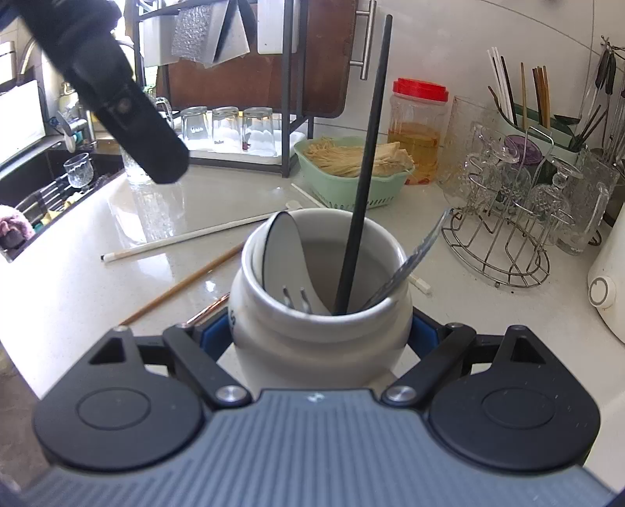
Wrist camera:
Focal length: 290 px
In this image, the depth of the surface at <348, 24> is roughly 37 centimetres.
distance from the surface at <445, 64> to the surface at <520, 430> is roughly 53 centimetres
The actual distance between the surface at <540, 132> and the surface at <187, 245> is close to 53 centimetres.
